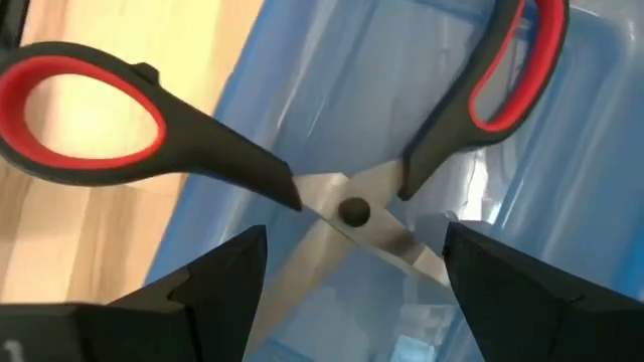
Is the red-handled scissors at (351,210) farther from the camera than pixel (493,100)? no
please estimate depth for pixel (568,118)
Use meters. That's 0.129 meters.
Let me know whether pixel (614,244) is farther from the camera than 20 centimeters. no
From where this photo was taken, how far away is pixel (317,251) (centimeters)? That's 11.3 centimeters.
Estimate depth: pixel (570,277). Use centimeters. Somewhere near 6.9 centimeters.
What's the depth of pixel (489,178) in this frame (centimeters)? 13.2 centimeters or so.
